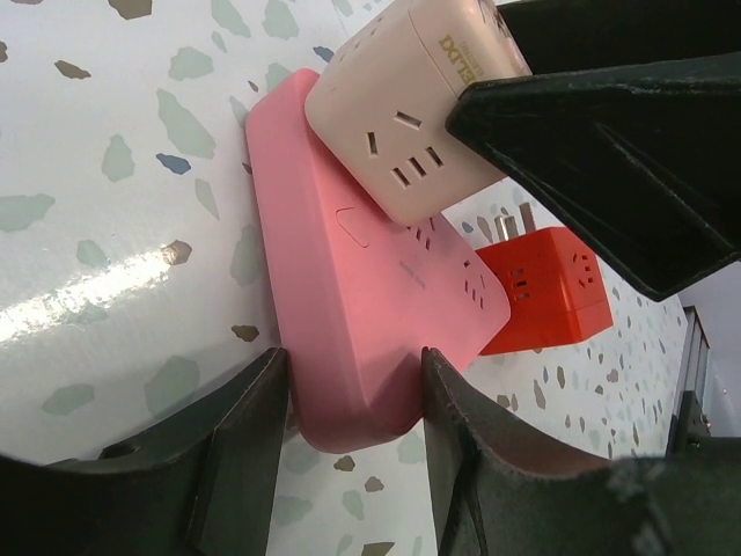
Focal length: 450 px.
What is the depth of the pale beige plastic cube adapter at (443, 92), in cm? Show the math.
Real span ~ 6.1 cm
Edge pixels: (351, 172), (510, 36)
Span in pixels = sqrt((510 - 351)**2 + (172 - 36)**2) = 209 px
Distance = focal length * real span / span in pixels = 450 * 6.1 / 209 = 13.1 cm
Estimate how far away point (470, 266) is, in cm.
20.6
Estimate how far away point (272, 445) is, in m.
0.116
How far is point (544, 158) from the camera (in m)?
0.120
